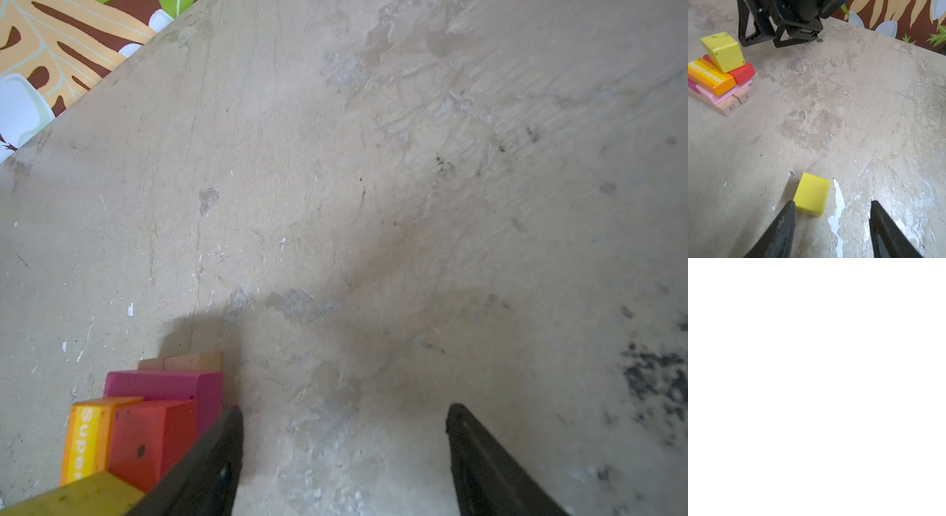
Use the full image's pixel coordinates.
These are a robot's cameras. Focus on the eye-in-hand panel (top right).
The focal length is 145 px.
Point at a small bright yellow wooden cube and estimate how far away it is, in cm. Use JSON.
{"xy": [811, 193], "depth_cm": 13.9}
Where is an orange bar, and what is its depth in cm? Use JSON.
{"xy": [709, 75], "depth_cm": 17.7}
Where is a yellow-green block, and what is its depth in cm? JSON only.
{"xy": [723, 50], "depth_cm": 16.6}
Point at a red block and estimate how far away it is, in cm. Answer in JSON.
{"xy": [742, 72], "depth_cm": 19.3}
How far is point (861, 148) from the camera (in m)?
0.21
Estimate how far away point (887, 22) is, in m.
0.46
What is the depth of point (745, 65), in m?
0.20
